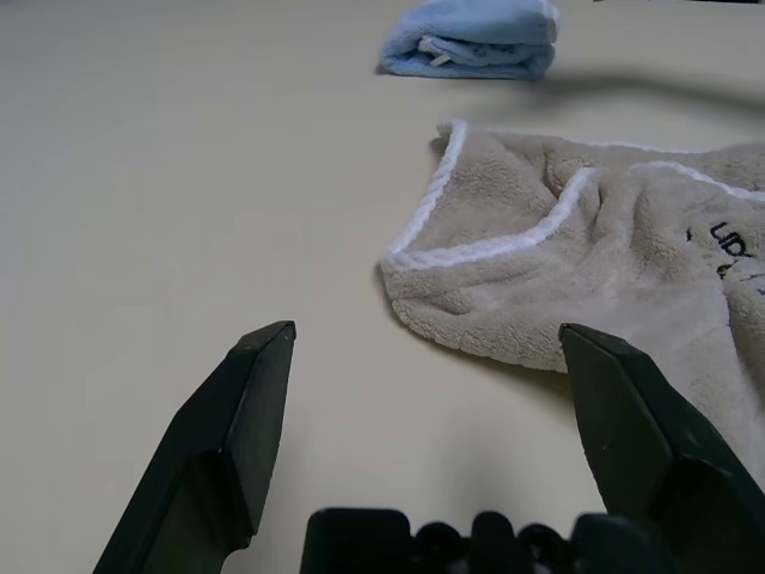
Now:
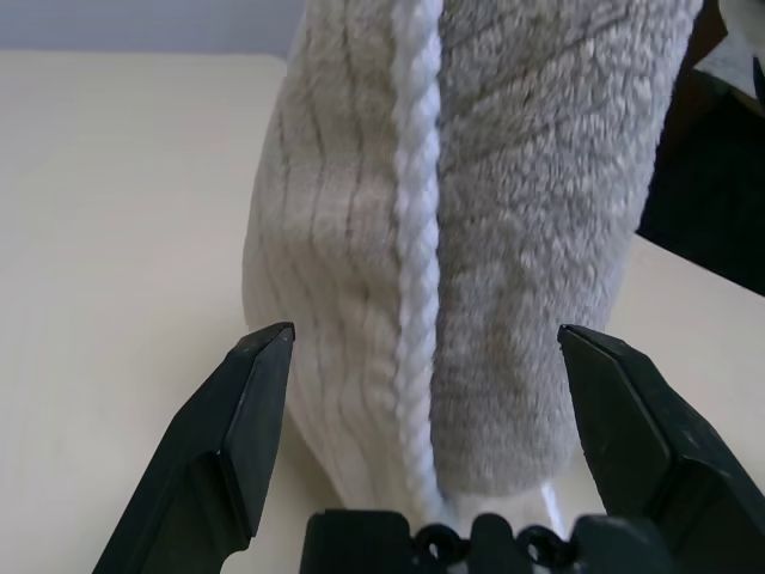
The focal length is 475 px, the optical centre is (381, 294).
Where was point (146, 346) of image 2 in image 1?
[159, 167]
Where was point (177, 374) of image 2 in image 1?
[195, 176]
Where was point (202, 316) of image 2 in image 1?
[200, 139]
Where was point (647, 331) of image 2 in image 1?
[618, 51]
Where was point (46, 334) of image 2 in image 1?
[69, 182]
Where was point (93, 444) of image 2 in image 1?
[145, 227]
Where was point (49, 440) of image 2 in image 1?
[107, 234]
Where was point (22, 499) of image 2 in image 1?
[104, 266]
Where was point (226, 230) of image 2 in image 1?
[194, 84]
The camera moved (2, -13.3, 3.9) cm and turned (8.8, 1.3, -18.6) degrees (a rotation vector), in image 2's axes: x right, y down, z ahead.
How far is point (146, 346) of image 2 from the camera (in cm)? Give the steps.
In image 1: (159, 167)
Lens distortion: small
Corrected for the turn = (159, 167) rotated by (-8.8, -1.3, 18.6) degrees = (194, 177)
Disparity in y = 177 - 346 = -169 px
Pixels from centre = 177 - 294 = -117 px
Depth = (focal length * move down - pixels from centre * move ahead) / disparity = (475 * (-13.3) - (-117) * 3.9) / (-169) = (-6317.5 - (-456.3)) / (-169) = -5861.2 / (-169) = 34.7 cm
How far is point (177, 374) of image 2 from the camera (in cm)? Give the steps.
In image 1: (195, 176)
Lens distortion: small
Corrected for the turn = (195, 176) rotated by (-8.8, -1.3, 18.6) degrees = (224, 196)
Disparity in y = 196 - 374 = -178 px
Pixels from centre = 196 - 294 = -98 px
Depth = (focal length * move down - pixels from centre * move ahead) / disparity = (475 * (-13.3) - (-98) * 3.9) / (-178) = (-6317.5 - (-382.2)) / (-178) = -5935.3 / (-178) = 33.3 cm
